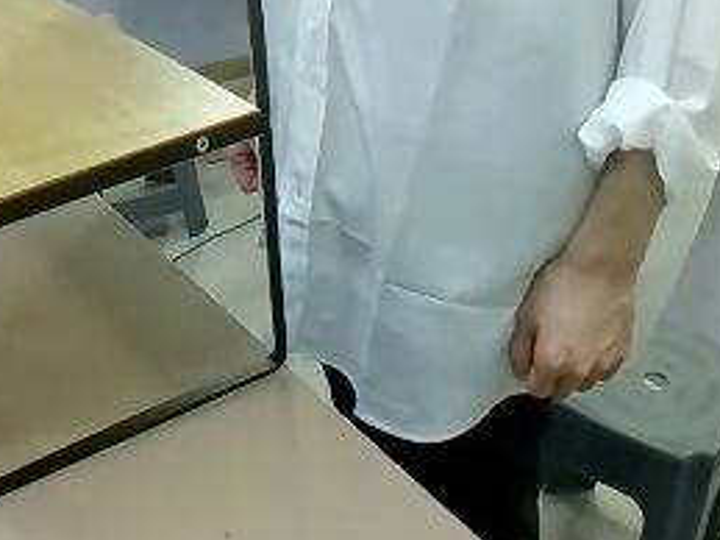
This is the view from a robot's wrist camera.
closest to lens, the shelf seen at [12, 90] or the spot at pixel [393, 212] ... shelf seen at [12, 90]
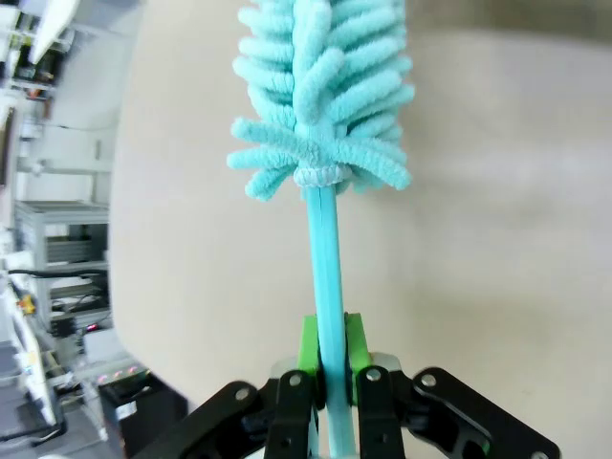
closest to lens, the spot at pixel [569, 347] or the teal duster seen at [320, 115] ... teal duster seen at [320, 115]
